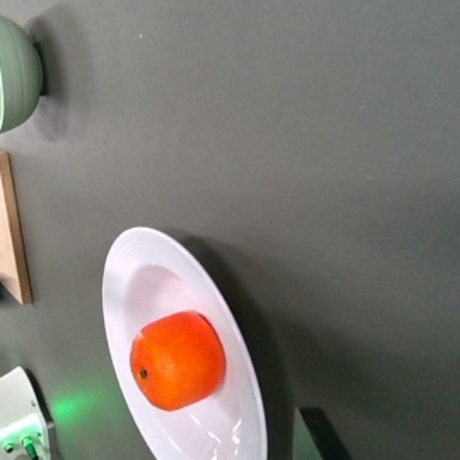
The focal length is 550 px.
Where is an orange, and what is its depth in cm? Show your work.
Pixel: (176, 350)
Edge pixels: (135, 381), (218, 339)
Span in pixels = √((218 - 135)² + (381 - 339)²) = 93 px
Physical span ≈ 6.7 cm
Depth = focal length · physical span / span in pixels = 550 · 6.7 / 93 = 39.6 cm
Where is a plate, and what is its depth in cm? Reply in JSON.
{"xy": [210, 446], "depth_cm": 41.9}
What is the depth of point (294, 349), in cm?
33.8
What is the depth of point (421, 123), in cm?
23.4
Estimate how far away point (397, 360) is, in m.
0.272
